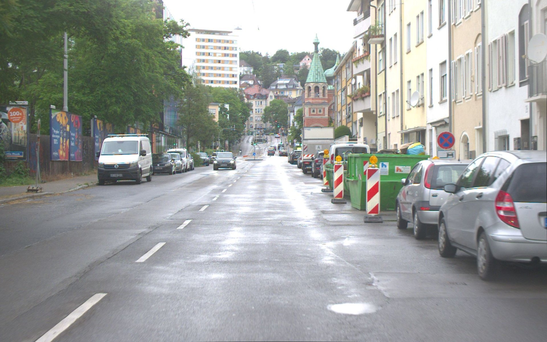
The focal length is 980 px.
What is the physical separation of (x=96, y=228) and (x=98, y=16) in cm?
1284

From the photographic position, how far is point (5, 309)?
9581mm

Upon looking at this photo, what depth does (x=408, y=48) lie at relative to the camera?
5481 cm

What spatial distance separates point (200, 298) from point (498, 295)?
3.24 meters

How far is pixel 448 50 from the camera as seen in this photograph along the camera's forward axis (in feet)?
143

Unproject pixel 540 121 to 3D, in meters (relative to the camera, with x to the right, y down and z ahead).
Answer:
(7.70, -1.31, 27.92)

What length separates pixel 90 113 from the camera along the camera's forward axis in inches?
2205

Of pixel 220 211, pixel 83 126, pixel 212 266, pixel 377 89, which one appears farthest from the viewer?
pixel 377 89

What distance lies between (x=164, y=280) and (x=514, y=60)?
21934mm

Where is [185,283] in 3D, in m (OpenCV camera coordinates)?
(-1.00, 1.34, 11.33)

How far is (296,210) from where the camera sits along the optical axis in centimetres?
2407

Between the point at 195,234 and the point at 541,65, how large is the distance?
1426 centimetres

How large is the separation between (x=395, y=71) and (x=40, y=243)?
46.5m

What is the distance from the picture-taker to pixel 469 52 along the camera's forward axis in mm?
38943

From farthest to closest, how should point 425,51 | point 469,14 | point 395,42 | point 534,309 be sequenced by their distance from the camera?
point 395,42
point 425,51
point 469,14
point 534,309

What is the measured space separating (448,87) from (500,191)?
107 feet

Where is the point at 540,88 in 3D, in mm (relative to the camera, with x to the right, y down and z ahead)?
(7536, -2203, 27325)

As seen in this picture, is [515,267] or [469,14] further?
[469,14]

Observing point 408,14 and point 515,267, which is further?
point 408,14

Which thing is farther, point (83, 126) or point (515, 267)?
point (83, 126)

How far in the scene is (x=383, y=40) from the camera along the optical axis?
71050mm

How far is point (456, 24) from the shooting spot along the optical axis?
41.7m

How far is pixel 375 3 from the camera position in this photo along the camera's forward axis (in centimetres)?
7725
